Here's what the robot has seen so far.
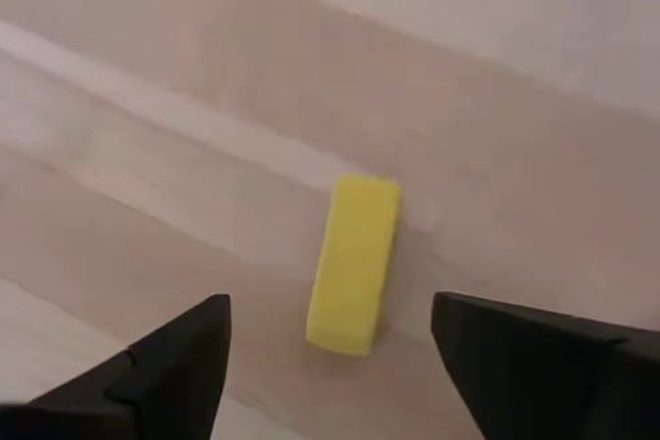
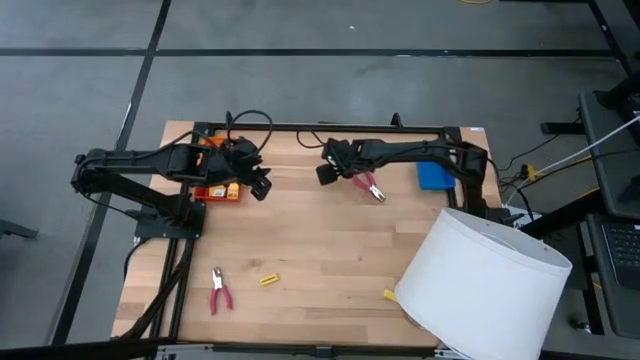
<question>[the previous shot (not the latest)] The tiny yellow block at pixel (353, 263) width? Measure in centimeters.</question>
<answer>2.2 cm</answer>
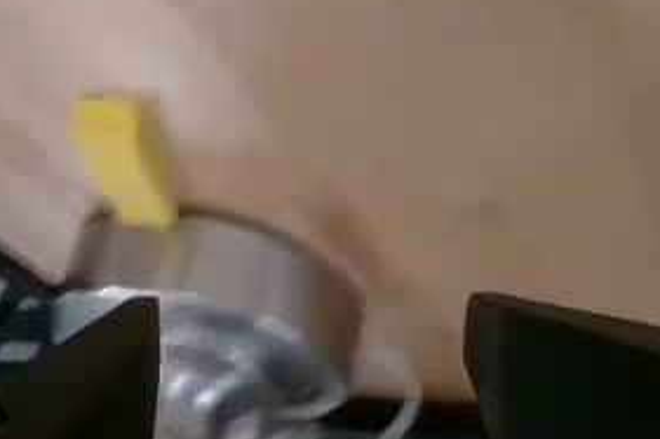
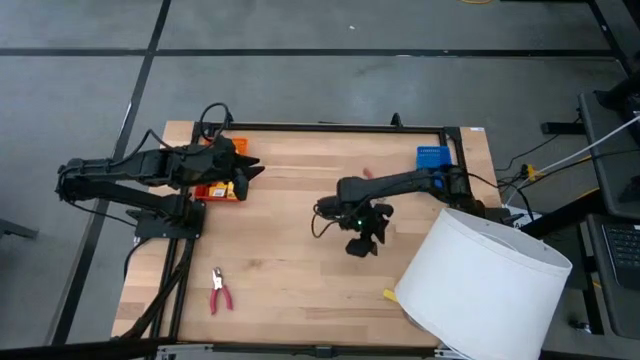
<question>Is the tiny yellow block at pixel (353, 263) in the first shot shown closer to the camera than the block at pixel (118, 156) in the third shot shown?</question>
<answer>Yes</answer>
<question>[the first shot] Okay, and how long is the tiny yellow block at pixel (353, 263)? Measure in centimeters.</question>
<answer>5.8 cm</answer>
